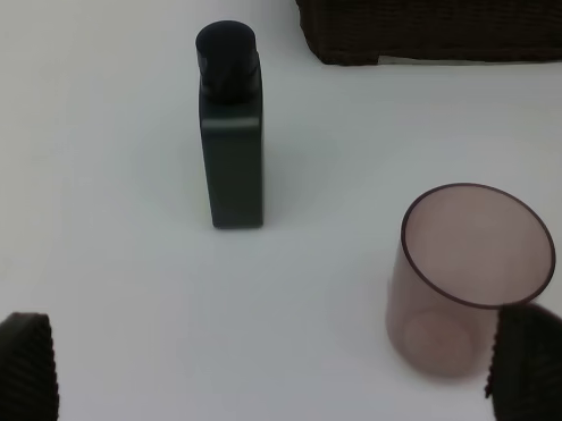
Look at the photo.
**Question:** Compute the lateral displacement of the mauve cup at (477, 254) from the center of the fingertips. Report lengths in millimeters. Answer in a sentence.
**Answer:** Taken left-right from the claw, the mauve cup at (477, 254) is located 111 millimeters to the right.

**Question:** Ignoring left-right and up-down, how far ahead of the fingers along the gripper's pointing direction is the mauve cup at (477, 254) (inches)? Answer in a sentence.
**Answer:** For the fingertips to be even with the mauve cup at (477, 254), the arm must advance 8 inches.

